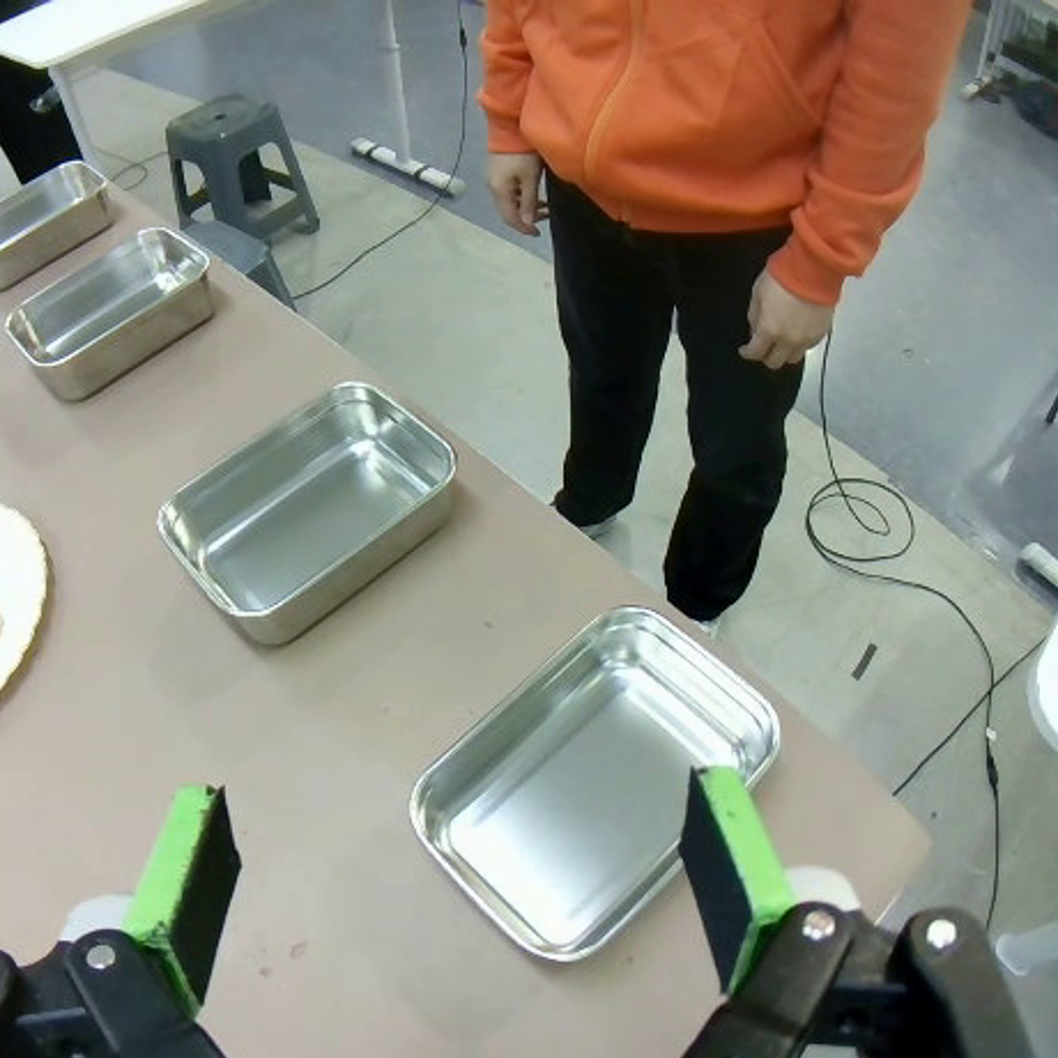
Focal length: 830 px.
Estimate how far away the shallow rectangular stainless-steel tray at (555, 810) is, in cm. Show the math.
Real span ≈ 18.4 cm
Edge pixels: (474, 899), (715, 659)
Span in the image = √((715 - 474)² + (899 - 659)²) = 340 px
Depth = focal length · real span / span in the image = 830 · 18.4 / 340 = 44.9 cm
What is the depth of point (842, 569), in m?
1.484
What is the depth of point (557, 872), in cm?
43.4
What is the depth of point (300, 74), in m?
2.920
